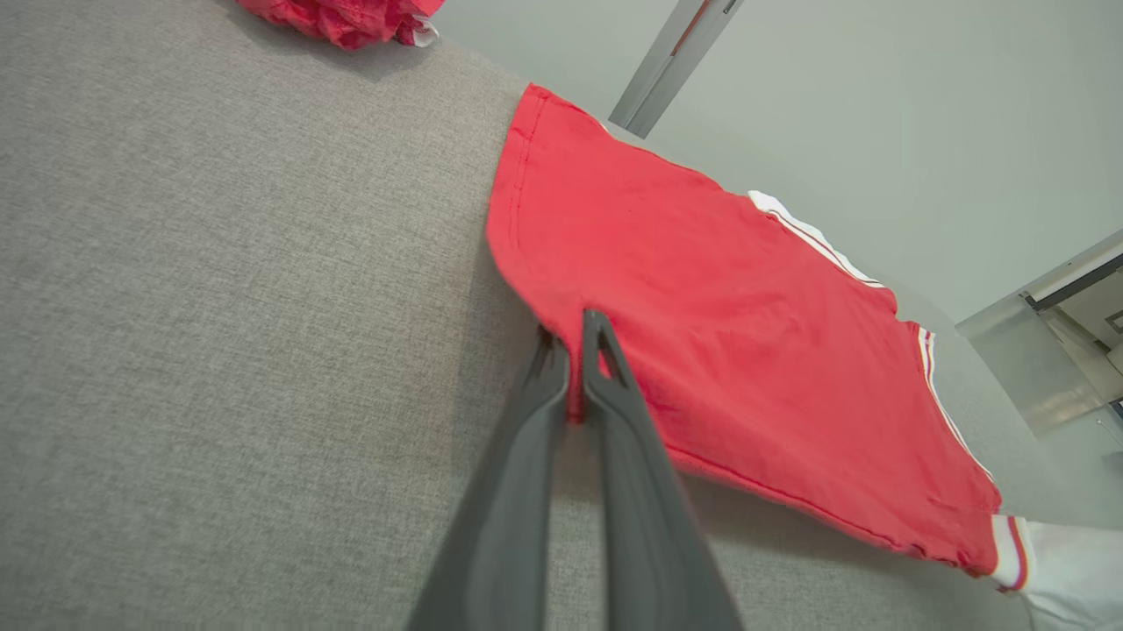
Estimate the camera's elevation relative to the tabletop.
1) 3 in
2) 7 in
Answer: 2) 7 in
